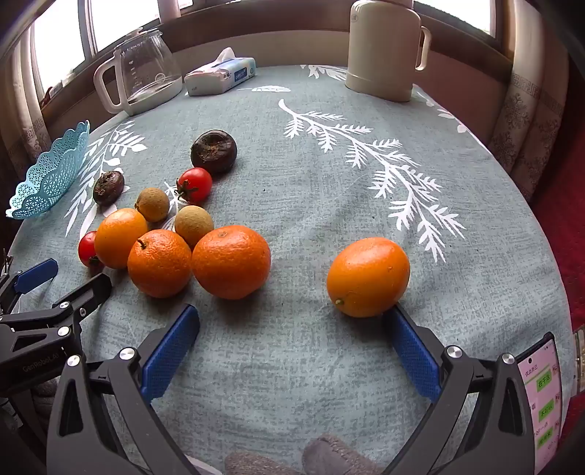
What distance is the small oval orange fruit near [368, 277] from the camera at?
Around 89 mm.
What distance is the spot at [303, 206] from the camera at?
Around 152 mm.
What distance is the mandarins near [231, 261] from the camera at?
Around 96 mm.
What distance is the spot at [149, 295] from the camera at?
Around 116 mm.
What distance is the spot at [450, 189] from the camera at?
Around 161 mm.
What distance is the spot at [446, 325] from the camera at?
Around 97 mm.
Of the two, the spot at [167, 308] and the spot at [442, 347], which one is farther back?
The spot at [167, 308].
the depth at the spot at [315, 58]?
Around 453 mm.
